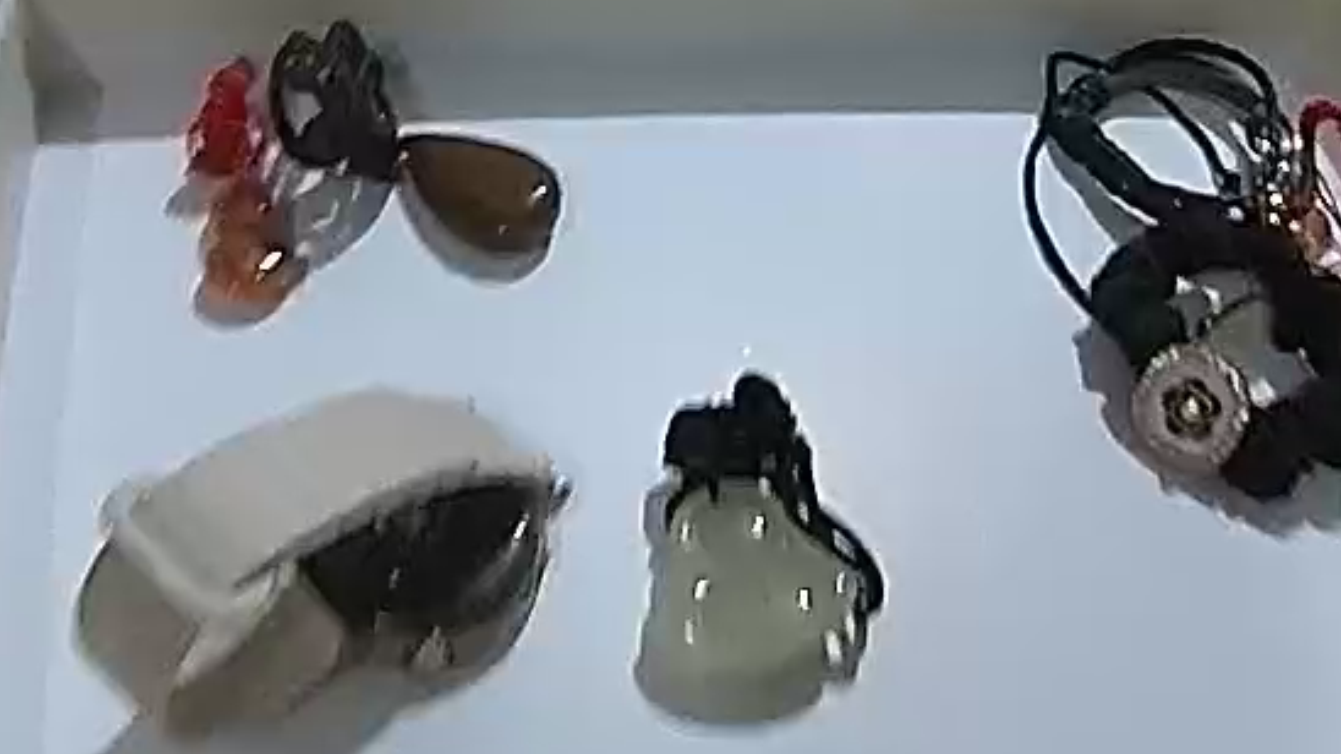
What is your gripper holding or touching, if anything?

Nothing; no gripper is visible.

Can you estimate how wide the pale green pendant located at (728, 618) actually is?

3.7 cm

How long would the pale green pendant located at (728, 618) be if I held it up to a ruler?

5.8 cm

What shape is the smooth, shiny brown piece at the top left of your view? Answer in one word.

Teardrop

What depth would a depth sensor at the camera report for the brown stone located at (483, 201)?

30.0 cm

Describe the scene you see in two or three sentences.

I see several small trinkets that look like pendants and jewelry, spread out on a white surface with a raised edge at the back. There is a pale green one with black cord at the bottom center, a group of red, orange and brown pieces at the top left, and a tangle of dark cords with a round ornament at the right. At the lower left is a white and dark rounded object.

